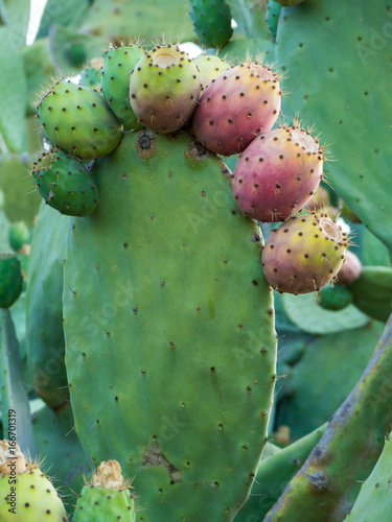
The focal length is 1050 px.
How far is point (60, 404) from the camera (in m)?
0.969
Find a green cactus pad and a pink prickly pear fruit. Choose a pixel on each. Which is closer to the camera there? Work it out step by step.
Green cactus pad: pixel (47, 307), depth ≈ 92.4 cm
Pink prickly pear fruit: pixel (277, 174), depth ≈ 70.5 cm
Comparison: 70.5 < 92.4
Answer: pink prickly pear fruit
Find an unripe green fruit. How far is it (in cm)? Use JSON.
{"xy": [164, 89], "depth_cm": 72.1}
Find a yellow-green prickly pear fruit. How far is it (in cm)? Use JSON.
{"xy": [303, 254], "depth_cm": 70.1}
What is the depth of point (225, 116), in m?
0.728
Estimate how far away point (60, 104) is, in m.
0.735
